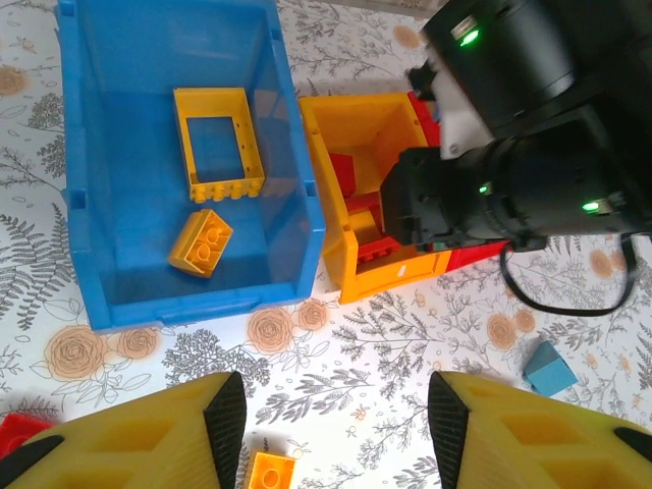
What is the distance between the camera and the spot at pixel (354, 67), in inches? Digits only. 19
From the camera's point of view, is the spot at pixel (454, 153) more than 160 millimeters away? yes
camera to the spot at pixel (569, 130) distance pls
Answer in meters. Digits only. 0.16
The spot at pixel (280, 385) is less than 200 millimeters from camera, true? no
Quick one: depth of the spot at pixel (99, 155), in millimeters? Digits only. 294
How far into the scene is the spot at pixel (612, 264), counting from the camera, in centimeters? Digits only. 55
